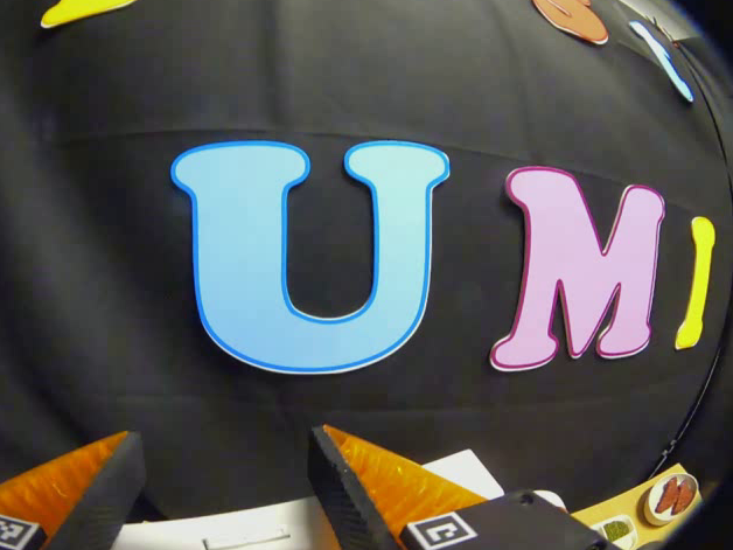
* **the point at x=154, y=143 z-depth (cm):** 36.0
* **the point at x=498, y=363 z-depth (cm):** 47.8
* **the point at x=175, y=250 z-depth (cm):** 38.1
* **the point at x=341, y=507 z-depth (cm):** 10.5
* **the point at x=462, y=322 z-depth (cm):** 45.8
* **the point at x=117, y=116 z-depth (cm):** 34.6
